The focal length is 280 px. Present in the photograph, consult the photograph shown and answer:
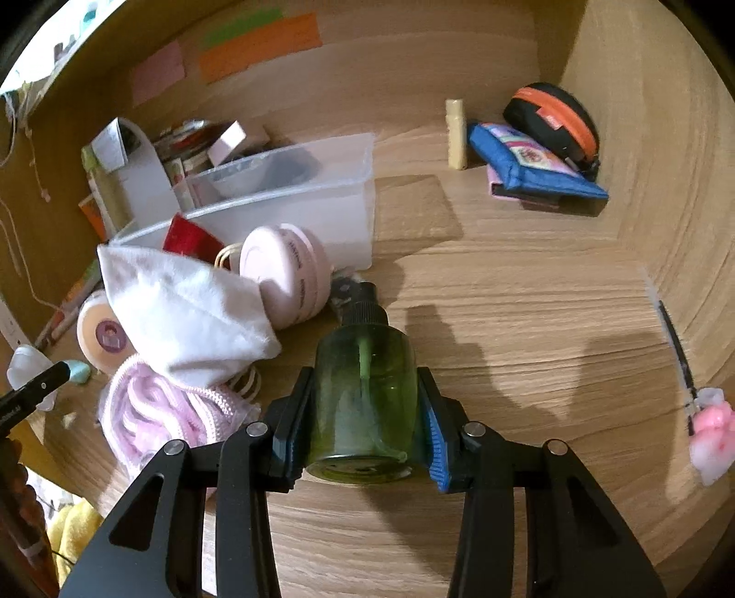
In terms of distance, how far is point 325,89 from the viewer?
32.3cm

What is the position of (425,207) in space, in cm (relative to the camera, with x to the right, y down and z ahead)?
(6.4, -10.1, 27.3)

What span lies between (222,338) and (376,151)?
1.258ft

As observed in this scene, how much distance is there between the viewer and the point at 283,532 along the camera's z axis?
9.2cm

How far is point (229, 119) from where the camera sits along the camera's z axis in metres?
0.353

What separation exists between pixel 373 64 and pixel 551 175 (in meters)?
0.282

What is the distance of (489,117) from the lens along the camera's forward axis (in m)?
0.319

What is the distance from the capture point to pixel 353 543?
3.42 inches

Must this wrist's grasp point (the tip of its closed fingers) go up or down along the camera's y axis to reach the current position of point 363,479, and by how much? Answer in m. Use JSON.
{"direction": "down", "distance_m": 0.025}

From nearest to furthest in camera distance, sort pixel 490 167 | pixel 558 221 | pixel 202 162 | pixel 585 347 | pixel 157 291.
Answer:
pixel 157 291
pixel 585 347
pixel 558 221
pixel 490 167
pixel 202 162

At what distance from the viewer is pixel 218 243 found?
19.2 centimetres

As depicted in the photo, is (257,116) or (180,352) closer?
(180,352)

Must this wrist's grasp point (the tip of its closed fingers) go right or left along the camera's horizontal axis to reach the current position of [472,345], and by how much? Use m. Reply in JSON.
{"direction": "right", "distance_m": 0.060}

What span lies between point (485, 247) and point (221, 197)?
0.323m

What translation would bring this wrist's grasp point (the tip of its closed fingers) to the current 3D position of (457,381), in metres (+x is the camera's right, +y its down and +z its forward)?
(0.047, 0.001, 0.007)

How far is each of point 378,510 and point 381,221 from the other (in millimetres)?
236

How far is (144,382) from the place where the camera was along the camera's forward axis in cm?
14.3

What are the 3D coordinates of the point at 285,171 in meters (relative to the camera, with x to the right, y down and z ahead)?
(-0.090, -0.160, 0.300)

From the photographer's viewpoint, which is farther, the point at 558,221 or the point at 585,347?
the point at 558,221

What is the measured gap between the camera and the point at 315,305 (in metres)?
0.158

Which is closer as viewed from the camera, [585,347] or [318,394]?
[318,394]

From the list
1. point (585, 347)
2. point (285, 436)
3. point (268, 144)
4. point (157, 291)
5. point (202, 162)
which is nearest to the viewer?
point (285, 436)

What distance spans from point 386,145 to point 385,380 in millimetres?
395

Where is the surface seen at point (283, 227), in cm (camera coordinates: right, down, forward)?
(-4.6, -4.6, 15.6)

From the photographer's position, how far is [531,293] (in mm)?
169

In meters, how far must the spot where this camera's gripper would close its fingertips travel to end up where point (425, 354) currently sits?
0.042

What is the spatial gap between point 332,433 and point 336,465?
0.011 meters
